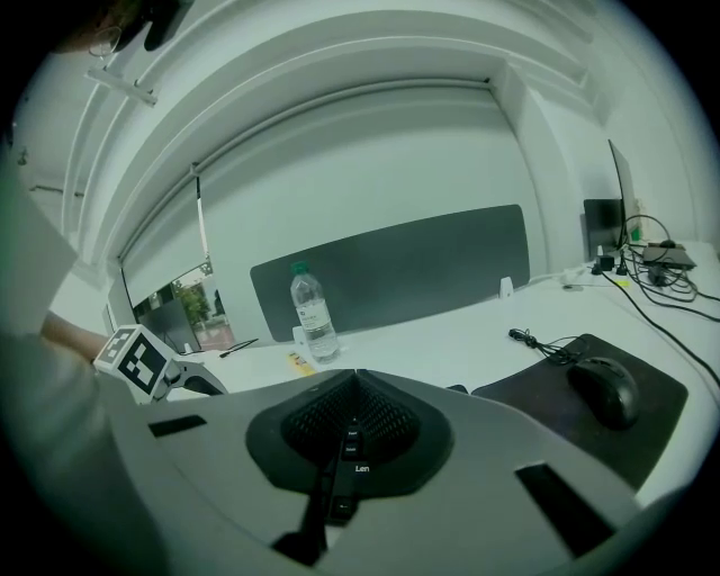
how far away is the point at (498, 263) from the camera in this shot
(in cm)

~38.3 cm

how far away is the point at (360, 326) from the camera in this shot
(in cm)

~44.4 cm

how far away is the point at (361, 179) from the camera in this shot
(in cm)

~61.6 cm

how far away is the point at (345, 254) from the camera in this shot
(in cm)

~40.7 cm

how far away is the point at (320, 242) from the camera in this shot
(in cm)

~67.0 cm

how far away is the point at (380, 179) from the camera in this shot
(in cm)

~61.0 cm

